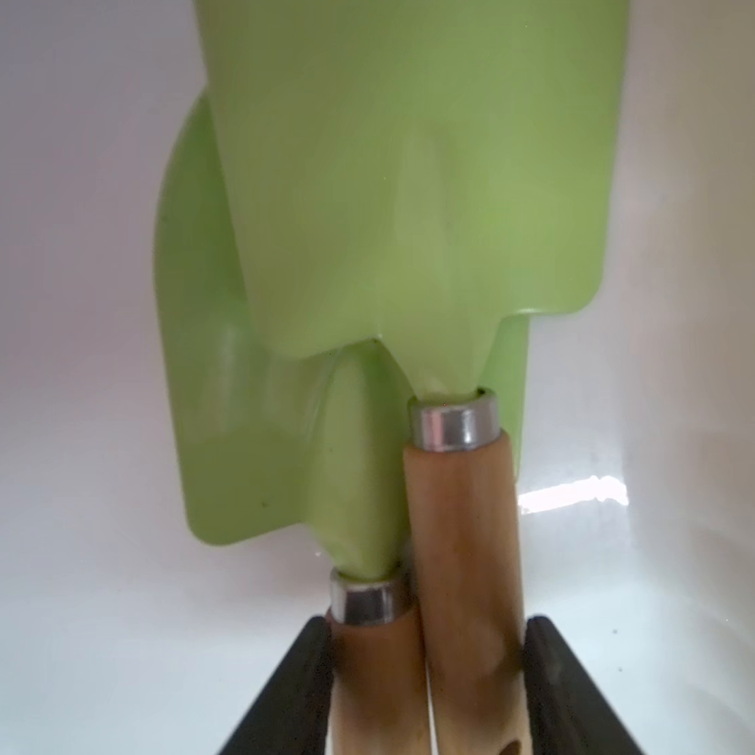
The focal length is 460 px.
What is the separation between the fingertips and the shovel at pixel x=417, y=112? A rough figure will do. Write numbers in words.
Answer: nine centimetres
